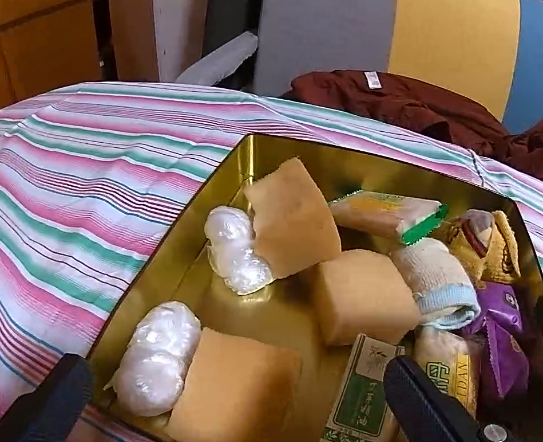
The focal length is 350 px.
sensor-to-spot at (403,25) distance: 81.1 cm
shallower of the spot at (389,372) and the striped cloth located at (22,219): the spot at (389,372)
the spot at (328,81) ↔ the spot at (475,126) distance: 42.4 cm
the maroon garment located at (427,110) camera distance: 76.4 cm
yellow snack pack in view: yes
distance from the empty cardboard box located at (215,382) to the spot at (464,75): empty cardboard box not found
